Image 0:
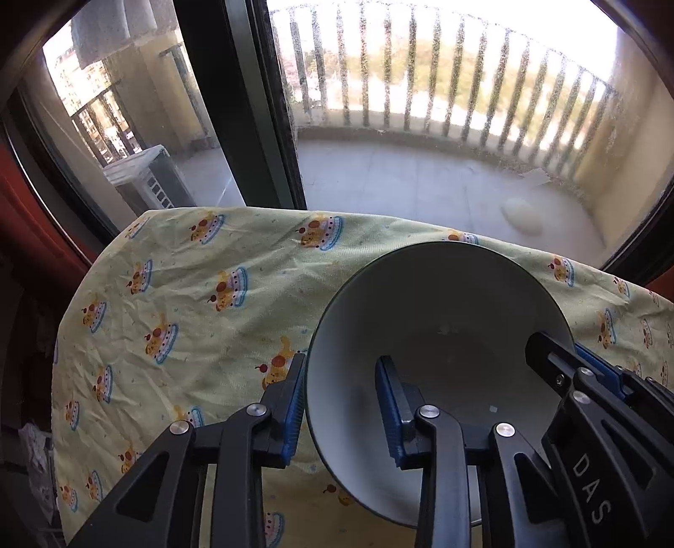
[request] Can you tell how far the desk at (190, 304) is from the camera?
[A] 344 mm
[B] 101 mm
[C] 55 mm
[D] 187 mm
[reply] D
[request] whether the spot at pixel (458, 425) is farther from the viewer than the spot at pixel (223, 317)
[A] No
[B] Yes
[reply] A
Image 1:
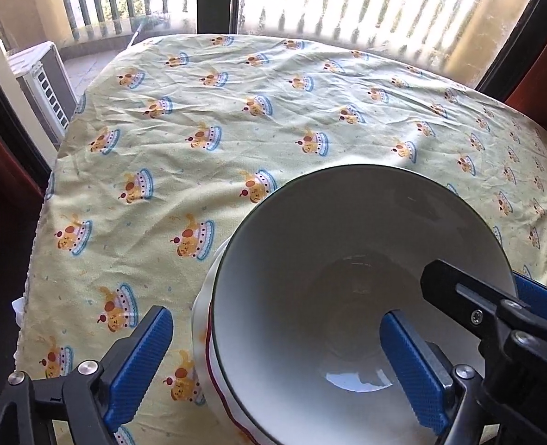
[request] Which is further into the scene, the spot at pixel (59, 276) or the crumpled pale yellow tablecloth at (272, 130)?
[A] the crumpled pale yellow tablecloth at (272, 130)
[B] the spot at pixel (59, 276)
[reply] A
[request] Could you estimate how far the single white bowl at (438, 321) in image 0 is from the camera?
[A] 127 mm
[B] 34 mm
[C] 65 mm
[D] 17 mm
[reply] A
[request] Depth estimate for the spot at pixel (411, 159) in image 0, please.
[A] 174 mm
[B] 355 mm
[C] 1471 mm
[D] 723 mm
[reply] B
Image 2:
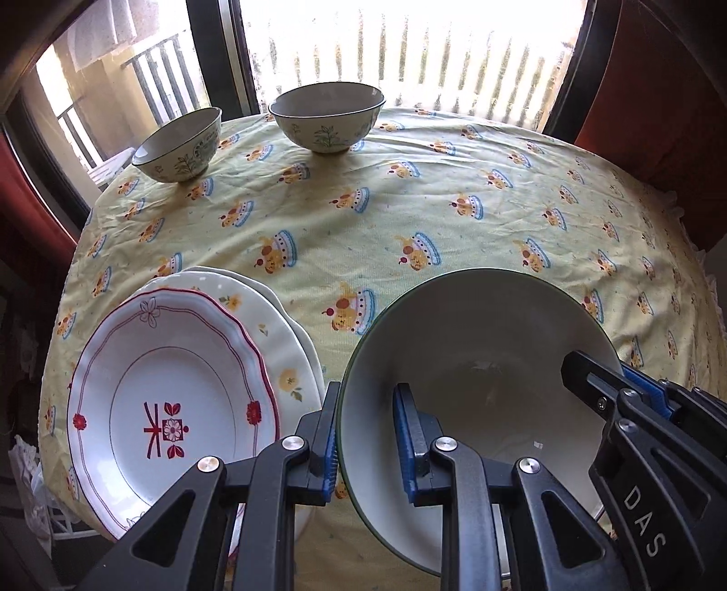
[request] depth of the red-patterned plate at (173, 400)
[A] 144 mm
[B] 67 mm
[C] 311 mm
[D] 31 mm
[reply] A
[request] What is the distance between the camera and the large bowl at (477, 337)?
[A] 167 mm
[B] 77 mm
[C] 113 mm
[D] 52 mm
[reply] C
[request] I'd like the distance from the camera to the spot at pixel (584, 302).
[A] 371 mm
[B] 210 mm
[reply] B
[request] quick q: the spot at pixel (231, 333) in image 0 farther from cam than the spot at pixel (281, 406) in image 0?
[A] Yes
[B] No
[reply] A
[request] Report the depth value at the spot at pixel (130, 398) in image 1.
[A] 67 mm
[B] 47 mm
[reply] A
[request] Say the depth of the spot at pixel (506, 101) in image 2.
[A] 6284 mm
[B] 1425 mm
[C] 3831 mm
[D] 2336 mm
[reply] B
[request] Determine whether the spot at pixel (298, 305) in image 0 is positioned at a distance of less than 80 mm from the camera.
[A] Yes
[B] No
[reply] B
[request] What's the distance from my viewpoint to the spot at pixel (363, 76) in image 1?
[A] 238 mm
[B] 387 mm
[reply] B
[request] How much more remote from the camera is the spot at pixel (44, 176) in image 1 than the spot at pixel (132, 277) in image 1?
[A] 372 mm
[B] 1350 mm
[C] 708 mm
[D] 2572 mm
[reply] C
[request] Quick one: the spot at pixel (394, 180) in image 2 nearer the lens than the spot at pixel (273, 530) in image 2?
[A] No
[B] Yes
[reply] A
